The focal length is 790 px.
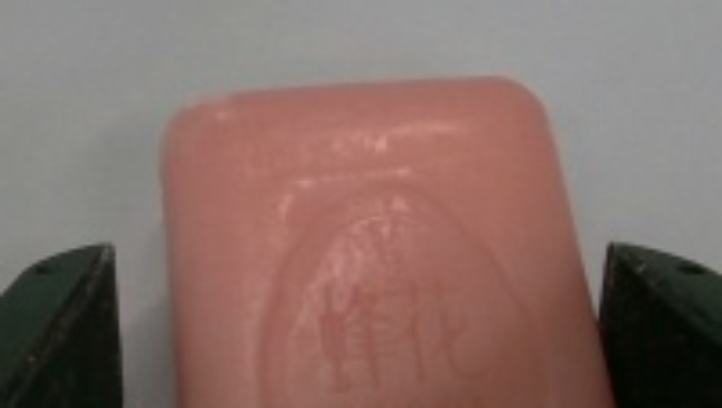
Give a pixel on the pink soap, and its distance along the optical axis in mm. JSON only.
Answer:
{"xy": [402, 398], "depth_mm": 89}

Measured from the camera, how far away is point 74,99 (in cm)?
12.7

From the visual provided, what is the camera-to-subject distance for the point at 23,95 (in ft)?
0.414

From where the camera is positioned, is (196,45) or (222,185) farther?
(196,45)

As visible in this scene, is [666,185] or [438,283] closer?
[438,283]

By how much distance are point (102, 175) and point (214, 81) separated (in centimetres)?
2.5

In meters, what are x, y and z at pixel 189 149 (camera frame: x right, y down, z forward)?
(-0.022, -0.007, 0.098)

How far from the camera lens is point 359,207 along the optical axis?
9.7 cm

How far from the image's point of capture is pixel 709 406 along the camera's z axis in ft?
0.249

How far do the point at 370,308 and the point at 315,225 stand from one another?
12 mm

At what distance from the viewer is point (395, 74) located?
0.138 metres

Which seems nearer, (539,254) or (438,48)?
(539,254)

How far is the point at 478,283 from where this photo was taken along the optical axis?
96 millimetres

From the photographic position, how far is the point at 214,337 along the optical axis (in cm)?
9.0

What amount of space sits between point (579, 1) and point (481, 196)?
65mm

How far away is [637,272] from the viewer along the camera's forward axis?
0.088 meters

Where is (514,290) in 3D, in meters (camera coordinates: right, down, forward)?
(0.018, 0.010, 0.096)
